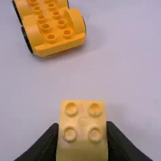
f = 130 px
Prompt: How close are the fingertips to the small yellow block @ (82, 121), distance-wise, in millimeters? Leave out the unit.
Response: 10

